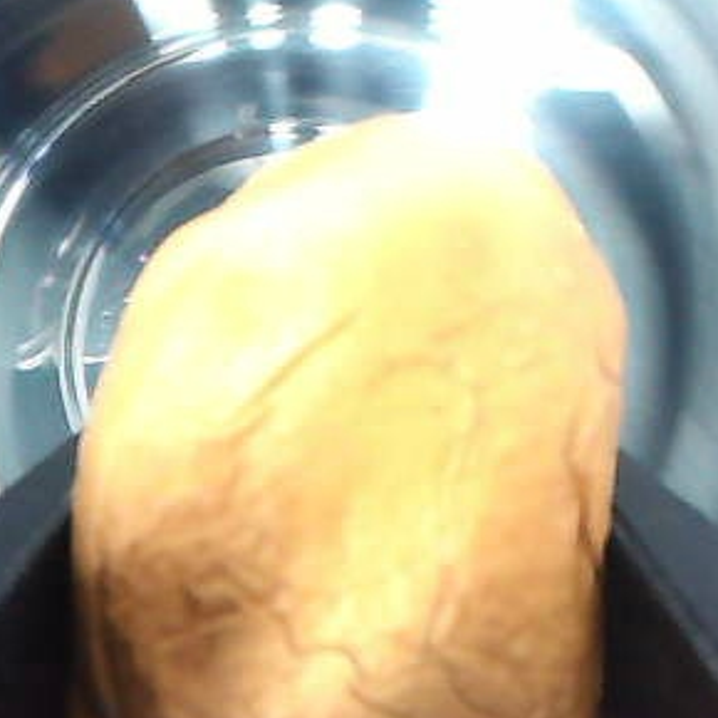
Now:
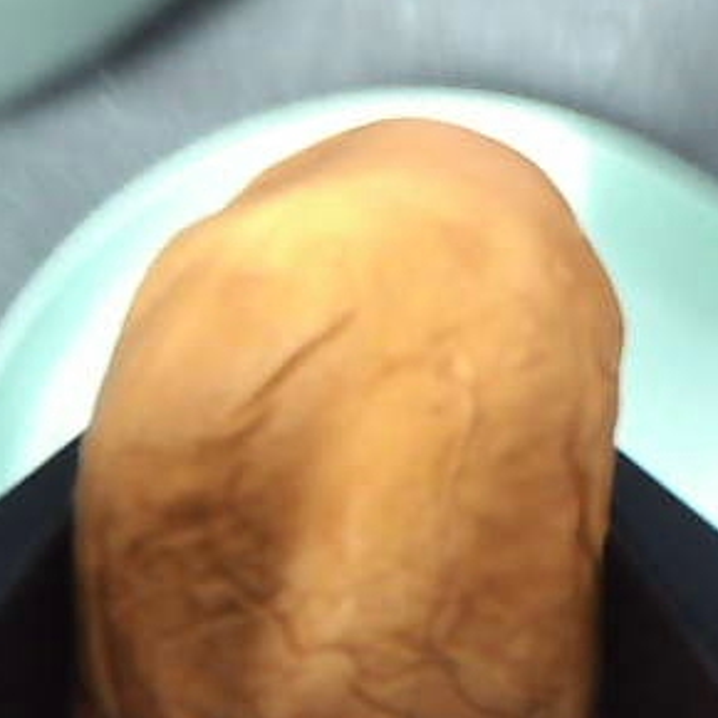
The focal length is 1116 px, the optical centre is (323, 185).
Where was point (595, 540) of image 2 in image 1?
on the gripper
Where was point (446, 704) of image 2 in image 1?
moved
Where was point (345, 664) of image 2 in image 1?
moved
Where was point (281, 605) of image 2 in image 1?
moved
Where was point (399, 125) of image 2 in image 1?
moved
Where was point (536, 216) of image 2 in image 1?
moved
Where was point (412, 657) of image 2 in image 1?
moved
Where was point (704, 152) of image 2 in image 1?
out of view
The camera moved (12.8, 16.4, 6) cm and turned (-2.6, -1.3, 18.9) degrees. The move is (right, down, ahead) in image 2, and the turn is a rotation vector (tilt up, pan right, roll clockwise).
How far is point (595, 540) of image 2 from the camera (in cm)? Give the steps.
In image 1: it moves with the camera, so can't triangulate
Depth ≈ 9.5 cm
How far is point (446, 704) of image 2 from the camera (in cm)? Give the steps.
In image 1: it moved, so can't triangulate
Depth ≈ 8.3 cm
